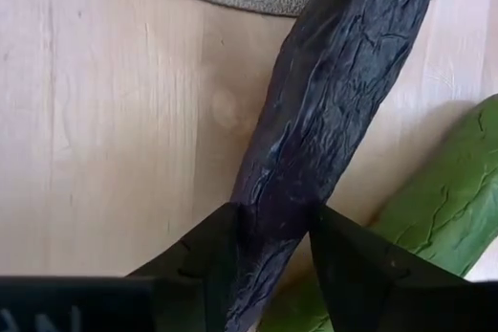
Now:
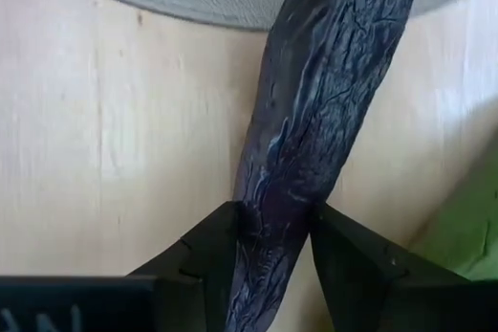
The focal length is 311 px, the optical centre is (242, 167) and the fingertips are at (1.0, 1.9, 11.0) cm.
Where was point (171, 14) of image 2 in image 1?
out of view
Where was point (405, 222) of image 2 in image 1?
[361, 210]
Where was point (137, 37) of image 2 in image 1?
out of view
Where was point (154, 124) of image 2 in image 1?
[115, 98]
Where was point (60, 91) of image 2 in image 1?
[3, 50]
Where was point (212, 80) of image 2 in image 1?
[183, 56]
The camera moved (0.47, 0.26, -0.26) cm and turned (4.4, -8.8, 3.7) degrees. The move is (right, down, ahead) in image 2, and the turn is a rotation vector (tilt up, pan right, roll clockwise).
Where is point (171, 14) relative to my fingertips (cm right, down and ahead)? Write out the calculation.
Match in image 1: out of view, so can't triangulate
Depth ≈ 10.5 cm
Right of the camera = (x - centre x) · depth / focal length = (171 - 242) · 10.5 / 311 = -2.4 cm
Down from the camera = (y - centre y) · depth / focal length = (14 - 167) · 10.5 / 311 = -5.2 cm
Offset = (right, down, depth) - fingertips = (-2.4, -5.2, 10.5) - (1.0, 1.9, 11.0) = (-3.4, -7.1, -0.5) cm
If I closed now, would that point be between the fingertips? no
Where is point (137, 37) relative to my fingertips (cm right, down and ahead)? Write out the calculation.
Match in image 1: out of view, so can't triangulate
Depth ≈ 10.4 cm
Right of the camera = (x - centre x) · depth / focal length = (137 - 242) · 10.4 / 311 = -3.5 cm
Down from the camera = (y - centre y) · depth / focal length = (37 - 167) · 10.4 / 311 = -4.3 cm
Offset = (right, down, depth) - fingertips = (-3.5, -4.3, 10.4) - (1.0, 1.9, 11.0) = (-4.5, -6.2, -0.6) cm
If I closed now, would that point be between the fingertips? no
